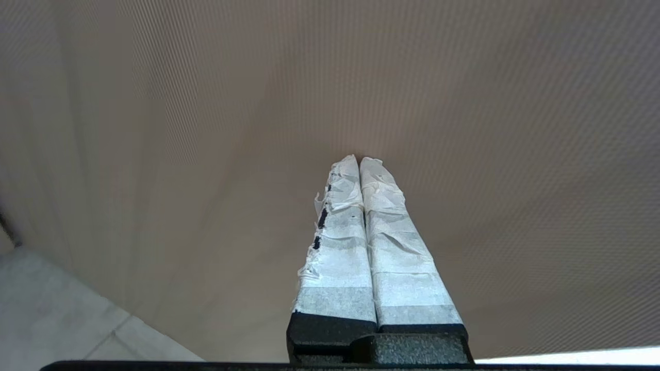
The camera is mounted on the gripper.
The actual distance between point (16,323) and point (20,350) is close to 4.3 cm.
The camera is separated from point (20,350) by 52.2 cm.
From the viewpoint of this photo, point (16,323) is 53.2 cm away.
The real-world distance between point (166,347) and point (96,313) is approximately 13.7 cm.
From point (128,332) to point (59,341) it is 9.8 cm.
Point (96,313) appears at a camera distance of 58.9 cm.
